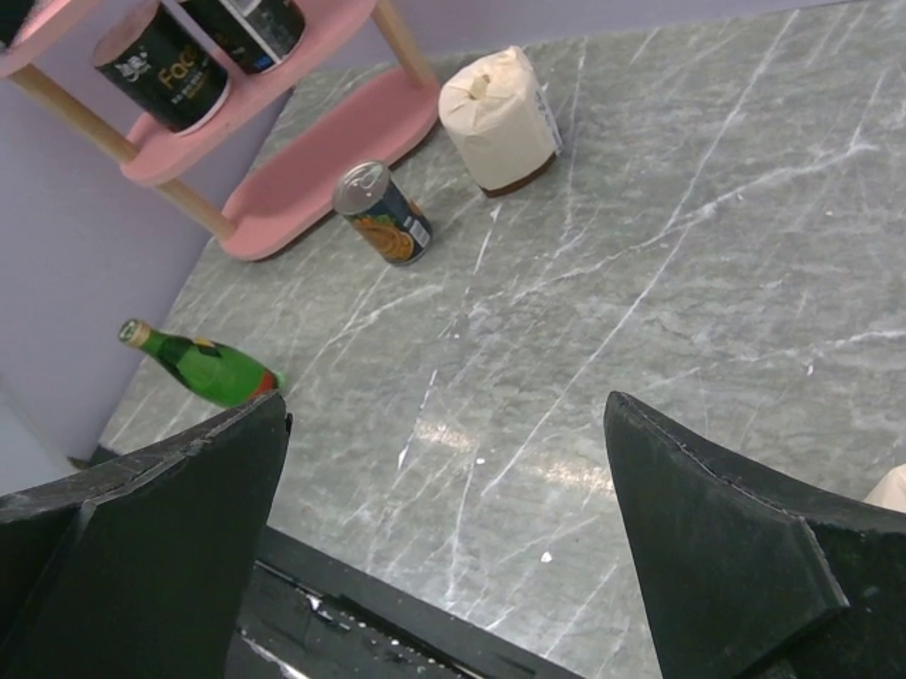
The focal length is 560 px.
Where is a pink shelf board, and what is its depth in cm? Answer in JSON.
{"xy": [382, 120], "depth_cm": 79.0}
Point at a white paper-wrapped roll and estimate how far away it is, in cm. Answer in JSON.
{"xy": [496, 112], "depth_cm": 56.6}
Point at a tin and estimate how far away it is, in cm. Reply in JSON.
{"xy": [373, 204], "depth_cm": 59.5}
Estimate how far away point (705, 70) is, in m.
0.622
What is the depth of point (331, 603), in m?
0.533
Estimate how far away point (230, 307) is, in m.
0.795
